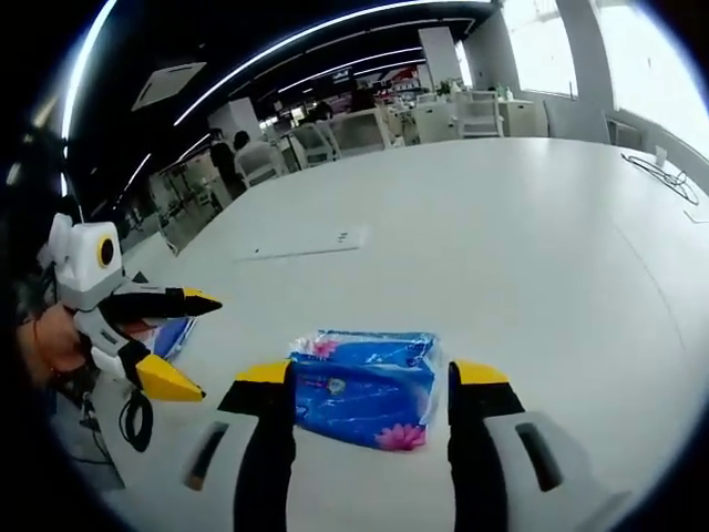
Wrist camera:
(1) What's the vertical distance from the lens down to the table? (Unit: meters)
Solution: Roughly 0.196 meters
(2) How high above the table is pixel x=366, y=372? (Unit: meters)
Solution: Roughly 0.025 meters
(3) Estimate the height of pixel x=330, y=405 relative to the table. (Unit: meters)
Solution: Roughly 0.015 meters
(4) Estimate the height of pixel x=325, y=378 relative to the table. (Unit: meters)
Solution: Roughly 0.019 meters
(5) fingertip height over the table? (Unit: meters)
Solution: Roughly 0.075 meters
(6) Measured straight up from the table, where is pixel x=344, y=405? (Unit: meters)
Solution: Roughly 0.015 meters
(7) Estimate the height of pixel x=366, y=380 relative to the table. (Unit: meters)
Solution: Roughly 0.020 meters
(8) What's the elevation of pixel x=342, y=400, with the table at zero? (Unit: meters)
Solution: Roughly 0.016 meters
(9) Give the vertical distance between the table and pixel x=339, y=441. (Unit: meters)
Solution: Roughly 0.000 meters
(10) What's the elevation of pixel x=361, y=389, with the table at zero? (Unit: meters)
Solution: Roughly 0.017 meters
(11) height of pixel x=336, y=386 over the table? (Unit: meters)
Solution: Roughly 0.016 meters
